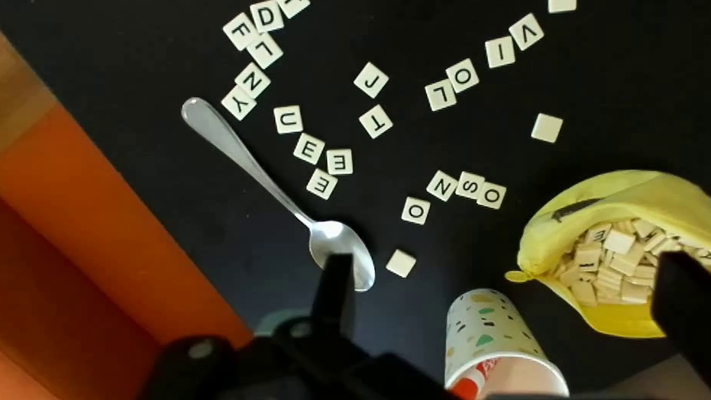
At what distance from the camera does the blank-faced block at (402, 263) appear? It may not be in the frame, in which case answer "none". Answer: ~0.459m.
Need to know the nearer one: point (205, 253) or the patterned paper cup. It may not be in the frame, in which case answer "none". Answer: The patterned paper cup.
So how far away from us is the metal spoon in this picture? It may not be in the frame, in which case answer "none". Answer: ~0.435m.
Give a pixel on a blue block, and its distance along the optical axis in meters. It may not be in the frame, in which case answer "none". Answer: none
